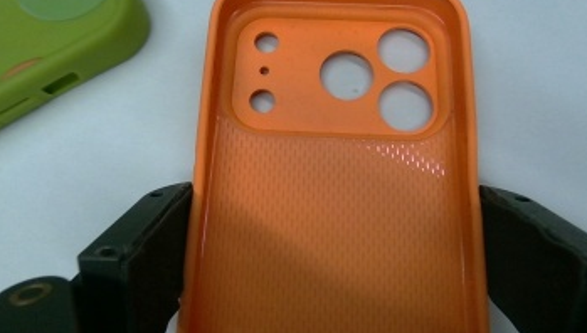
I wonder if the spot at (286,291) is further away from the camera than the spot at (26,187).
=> no
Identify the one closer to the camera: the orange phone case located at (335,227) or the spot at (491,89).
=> Closer: the orange phone case located at (335,227)
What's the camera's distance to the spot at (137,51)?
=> Looks like 12.1 centimeters.
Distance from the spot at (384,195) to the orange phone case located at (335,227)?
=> Around 1.4 centimeters, point to point.
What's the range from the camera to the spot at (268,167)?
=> Roughly 9.2 centimeters.
